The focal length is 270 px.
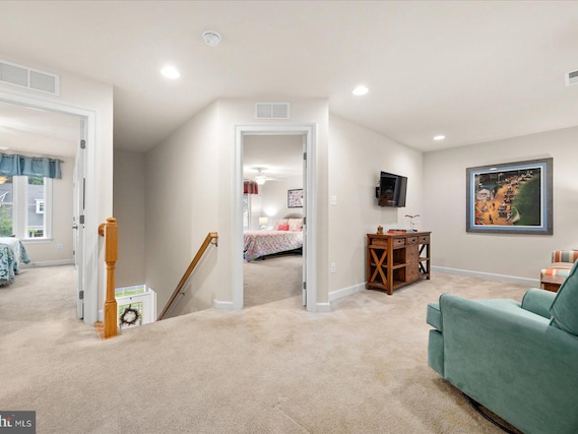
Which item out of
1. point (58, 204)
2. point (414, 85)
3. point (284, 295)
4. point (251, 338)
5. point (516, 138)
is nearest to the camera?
point (251, 338)

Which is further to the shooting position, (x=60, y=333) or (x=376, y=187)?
(x=376, y=187)

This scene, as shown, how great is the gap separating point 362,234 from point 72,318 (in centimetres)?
361

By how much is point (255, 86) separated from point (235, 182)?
102 centimetres

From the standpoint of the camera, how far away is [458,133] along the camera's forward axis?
424cm

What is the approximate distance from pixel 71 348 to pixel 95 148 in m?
1.79

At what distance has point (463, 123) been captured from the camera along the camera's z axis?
149 inches

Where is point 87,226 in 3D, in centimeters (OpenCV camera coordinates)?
(-197, 9, 262)

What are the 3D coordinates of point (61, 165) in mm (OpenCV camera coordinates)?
(-4981, -1134, 5873)

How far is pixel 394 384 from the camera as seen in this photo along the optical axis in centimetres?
167

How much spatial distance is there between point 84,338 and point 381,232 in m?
3.65

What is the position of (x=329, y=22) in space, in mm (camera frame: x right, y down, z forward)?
(286, -1359, 1866)

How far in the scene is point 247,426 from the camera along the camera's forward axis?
1348mm

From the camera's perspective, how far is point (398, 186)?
4.37 metres

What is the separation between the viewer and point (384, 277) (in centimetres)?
376

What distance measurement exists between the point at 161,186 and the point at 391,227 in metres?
4.14

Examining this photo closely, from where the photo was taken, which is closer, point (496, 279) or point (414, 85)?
point (414, 85)

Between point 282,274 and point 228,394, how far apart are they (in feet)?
11.0

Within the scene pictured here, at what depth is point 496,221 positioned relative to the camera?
4.53 m

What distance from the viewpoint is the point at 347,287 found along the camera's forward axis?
3.70m

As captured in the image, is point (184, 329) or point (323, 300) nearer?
point (184, 329)

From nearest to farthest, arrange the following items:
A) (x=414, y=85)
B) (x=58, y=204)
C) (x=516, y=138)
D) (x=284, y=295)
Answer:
(x=414, y=85)
(x=284, y=295)
(x=516, y=138)
(x=58, y=204)

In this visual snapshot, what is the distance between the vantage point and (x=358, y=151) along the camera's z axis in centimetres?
395
